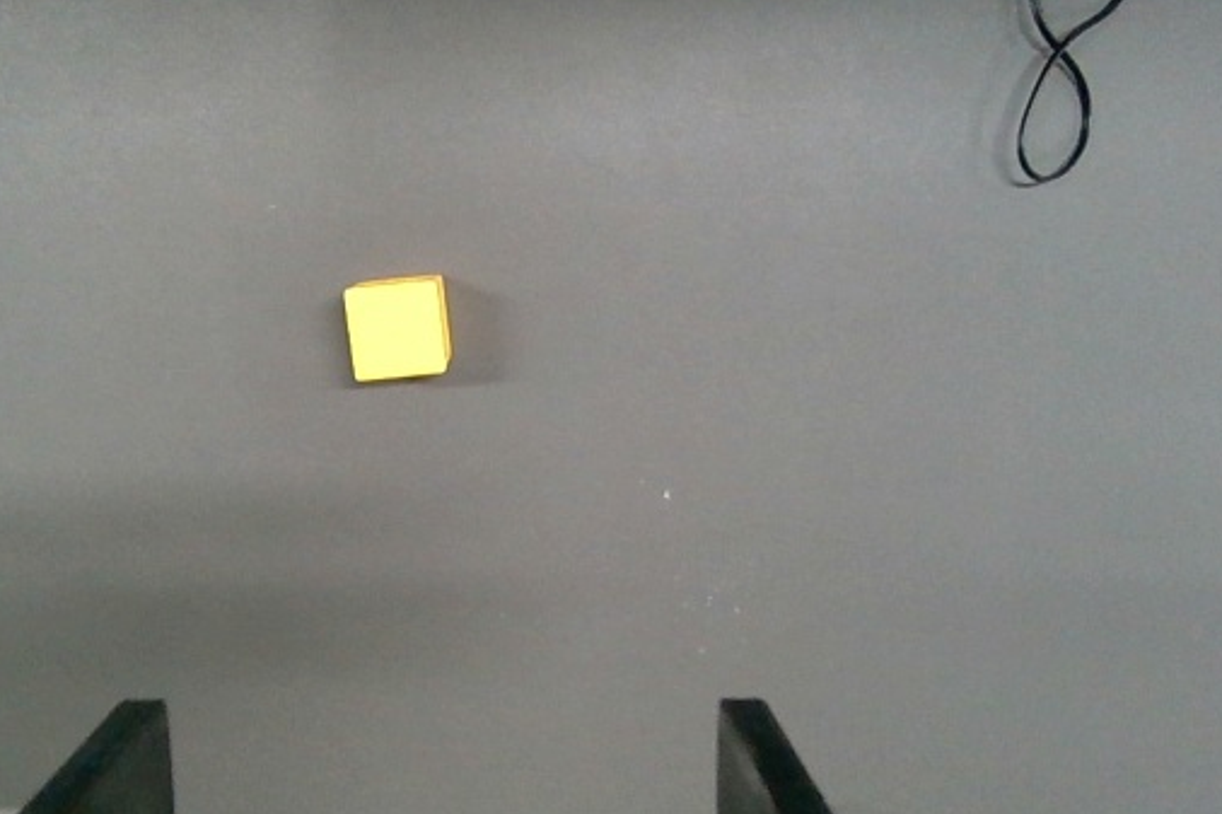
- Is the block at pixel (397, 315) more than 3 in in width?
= nope
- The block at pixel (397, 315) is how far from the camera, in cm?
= 49.6
